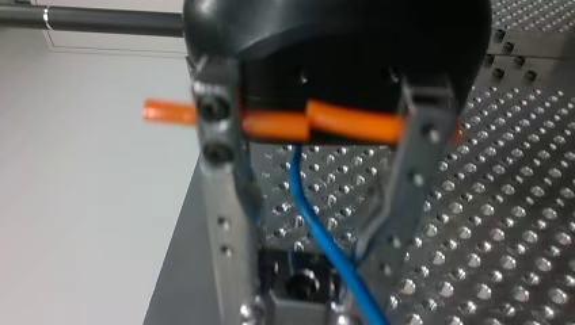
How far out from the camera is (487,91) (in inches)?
14.55

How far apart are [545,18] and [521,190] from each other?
33.5 centimetres

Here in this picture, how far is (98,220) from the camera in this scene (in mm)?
250

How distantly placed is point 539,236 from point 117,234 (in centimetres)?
25.1

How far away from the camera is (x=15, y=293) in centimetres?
21.3

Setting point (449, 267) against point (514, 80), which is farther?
point (514, 80)

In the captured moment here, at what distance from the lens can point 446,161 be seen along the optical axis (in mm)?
297

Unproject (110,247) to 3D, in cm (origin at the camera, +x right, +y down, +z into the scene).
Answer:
(-10.3, 4.1, 23.6)

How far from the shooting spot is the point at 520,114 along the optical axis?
0.345m

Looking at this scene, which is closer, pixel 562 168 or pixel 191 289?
pixel 191 289

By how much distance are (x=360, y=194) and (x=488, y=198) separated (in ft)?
0.277

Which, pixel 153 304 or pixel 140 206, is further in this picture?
pixel 140 206

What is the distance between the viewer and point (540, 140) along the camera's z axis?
320 mm

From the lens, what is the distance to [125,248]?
235 mm

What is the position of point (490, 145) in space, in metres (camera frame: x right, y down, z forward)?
(0.150, -0.023, 0.313)

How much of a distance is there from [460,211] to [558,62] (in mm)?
261

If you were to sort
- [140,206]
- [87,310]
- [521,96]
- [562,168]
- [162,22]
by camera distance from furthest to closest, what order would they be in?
[162,22], [521,96], [562,168], [140,206], [87,310]

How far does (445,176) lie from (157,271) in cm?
19.6

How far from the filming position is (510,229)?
0.252 meters

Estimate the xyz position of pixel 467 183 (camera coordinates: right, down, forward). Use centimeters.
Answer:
(11.9, 0.6, 28.1)

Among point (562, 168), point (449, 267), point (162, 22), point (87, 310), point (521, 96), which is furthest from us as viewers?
point (162, 22)

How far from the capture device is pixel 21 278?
219mm
